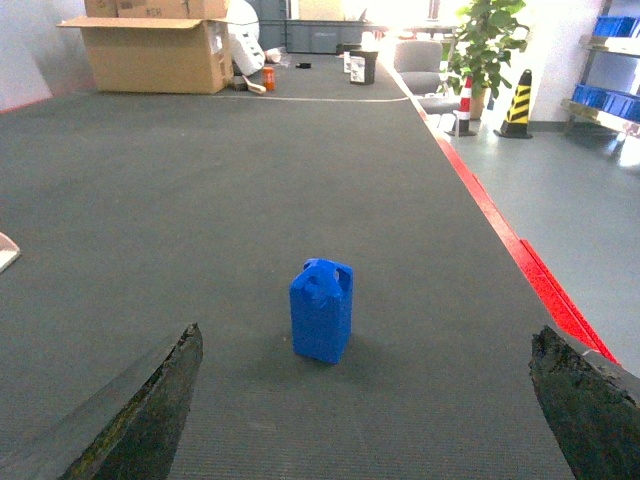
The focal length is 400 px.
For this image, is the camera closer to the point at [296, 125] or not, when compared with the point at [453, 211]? no
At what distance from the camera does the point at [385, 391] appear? 0.342 m
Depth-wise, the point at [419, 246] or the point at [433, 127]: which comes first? the point at [419, 246]
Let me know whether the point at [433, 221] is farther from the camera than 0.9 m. no
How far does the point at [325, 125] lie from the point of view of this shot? 1.126 m
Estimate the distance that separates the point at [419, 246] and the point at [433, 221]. 0.090 m
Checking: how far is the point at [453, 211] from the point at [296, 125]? 0.614 m
